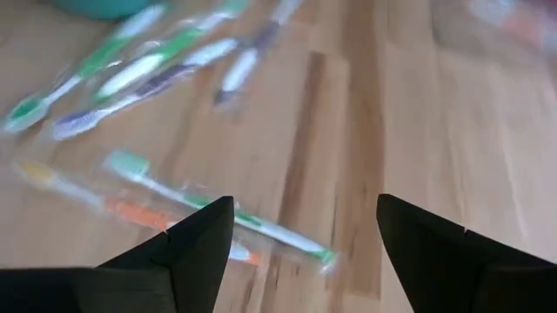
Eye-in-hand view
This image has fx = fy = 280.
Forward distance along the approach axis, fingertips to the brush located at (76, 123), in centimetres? Close to 12.3 centimetres.
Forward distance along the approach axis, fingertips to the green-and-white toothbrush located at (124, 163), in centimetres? Close to 10.7 centimetres.
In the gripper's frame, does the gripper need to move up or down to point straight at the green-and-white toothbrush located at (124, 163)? Move the gripper down.
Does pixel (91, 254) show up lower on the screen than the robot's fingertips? Yes.
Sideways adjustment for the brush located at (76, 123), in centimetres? Something like 17.8 centimetres left.
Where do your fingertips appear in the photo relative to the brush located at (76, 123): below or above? The fingertips appear below the brush located at (76, 123) in the photo.
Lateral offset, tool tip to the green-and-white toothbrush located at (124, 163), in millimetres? Best guess: 135 millimetres left.
